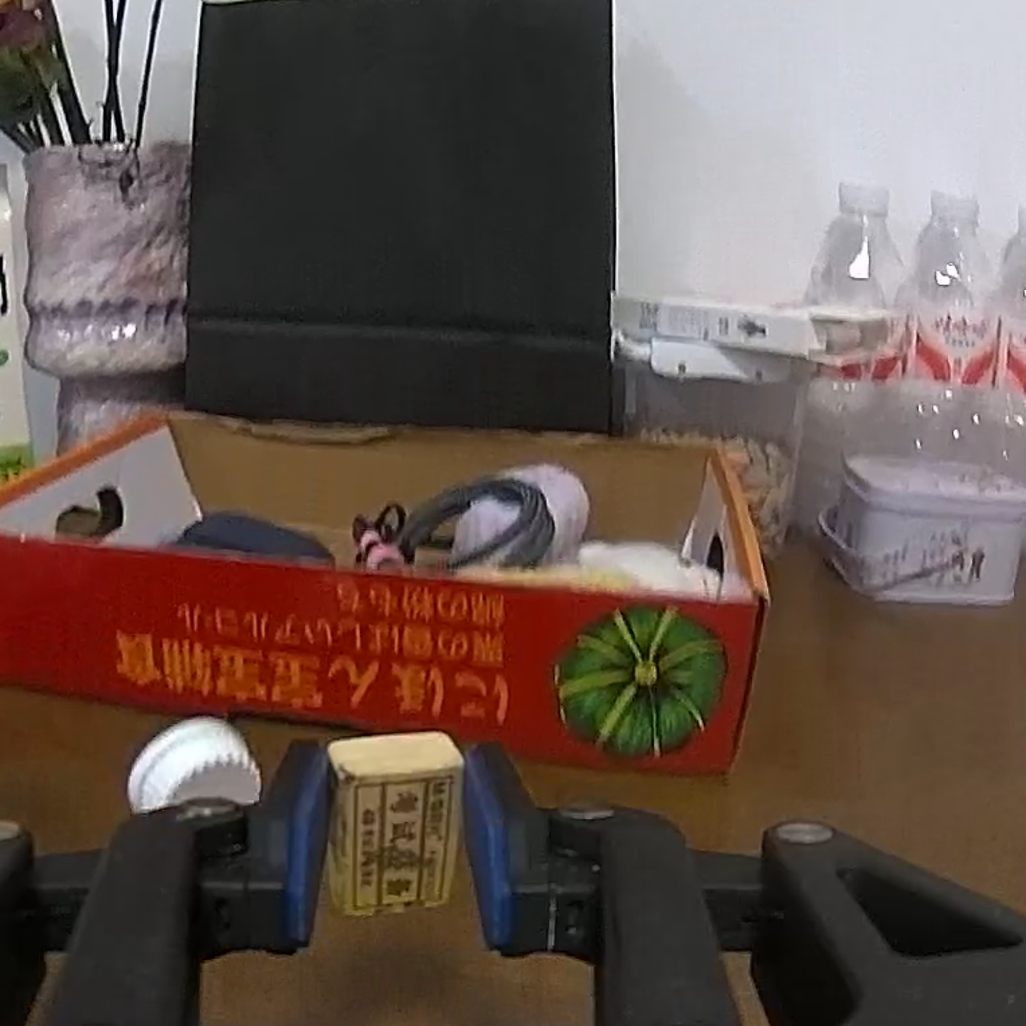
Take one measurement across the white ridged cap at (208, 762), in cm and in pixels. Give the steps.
Real size ≈ 3.8 cm
Opposite edges: (131, 768), (254, 759)
Size in the image = √((254 − 131)² + (768 − 759)²) = 123 px
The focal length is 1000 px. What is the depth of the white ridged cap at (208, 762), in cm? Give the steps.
Distance from the camera = focal length × real size / size in the image = 1000 × 3.8 / 123 = 30.9 cm
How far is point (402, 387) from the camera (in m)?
0.565
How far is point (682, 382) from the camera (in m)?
0.535
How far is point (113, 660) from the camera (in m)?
0.384
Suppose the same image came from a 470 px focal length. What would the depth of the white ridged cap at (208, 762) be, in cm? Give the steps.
Distance from the camera = focal length × real size / size in the image = 470 × 3.8 / 123 = 14.5 cm
